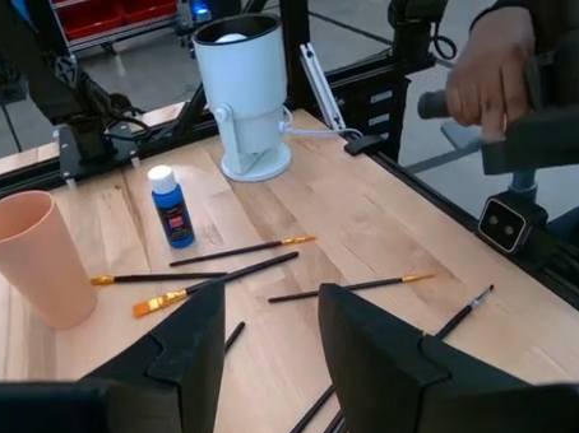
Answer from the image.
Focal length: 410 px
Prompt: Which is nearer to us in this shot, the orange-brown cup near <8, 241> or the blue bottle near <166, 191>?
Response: orange-brown cup

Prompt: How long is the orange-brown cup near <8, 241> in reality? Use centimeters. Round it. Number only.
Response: 14

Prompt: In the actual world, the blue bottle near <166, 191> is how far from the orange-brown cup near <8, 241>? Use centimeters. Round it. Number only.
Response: 17

